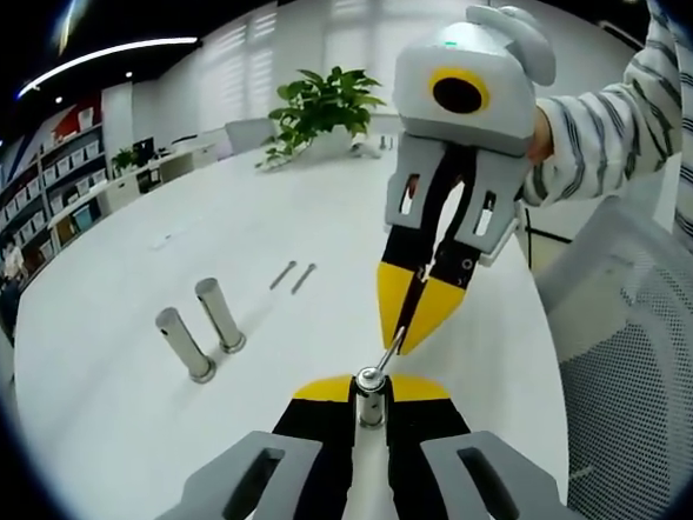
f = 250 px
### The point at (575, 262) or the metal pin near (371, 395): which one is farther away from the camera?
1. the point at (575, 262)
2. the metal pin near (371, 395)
1

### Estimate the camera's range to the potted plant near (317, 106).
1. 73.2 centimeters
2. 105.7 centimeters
1

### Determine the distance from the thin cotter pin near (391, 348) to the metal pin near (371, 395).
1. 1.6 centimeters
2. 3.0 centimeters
2

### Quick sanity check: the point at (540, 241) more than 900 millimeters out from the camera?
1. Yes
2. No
1

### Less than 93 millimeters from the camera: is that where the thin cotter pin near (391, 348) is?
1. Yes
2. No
2

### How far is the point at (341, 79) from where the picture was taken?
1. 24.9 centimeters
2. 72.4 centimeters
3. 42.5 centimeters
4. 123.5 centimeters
2

